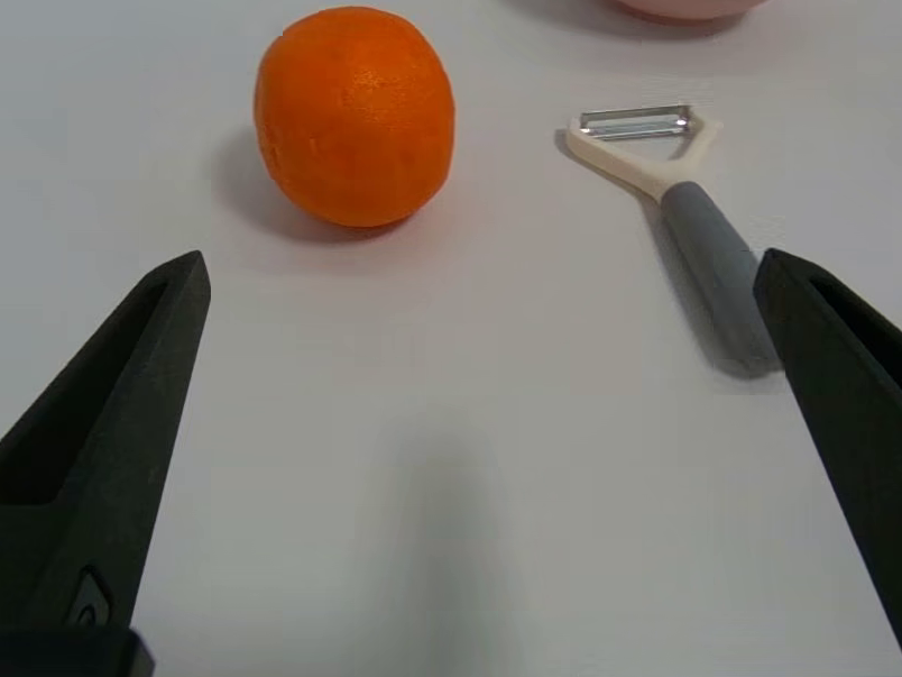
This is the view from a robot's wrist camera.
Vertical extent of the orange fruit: 3 in
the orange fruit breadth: 3 in
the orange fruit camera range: 9 in
